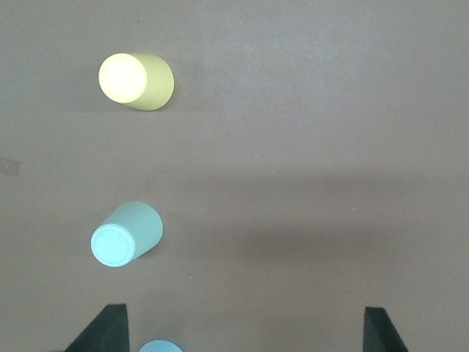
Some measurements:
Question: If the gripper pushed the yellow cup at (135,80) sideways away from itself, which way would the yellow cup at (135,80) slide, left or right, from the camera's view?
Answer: left

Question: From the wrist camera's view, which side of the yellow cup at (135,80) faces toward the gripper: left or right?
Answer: right

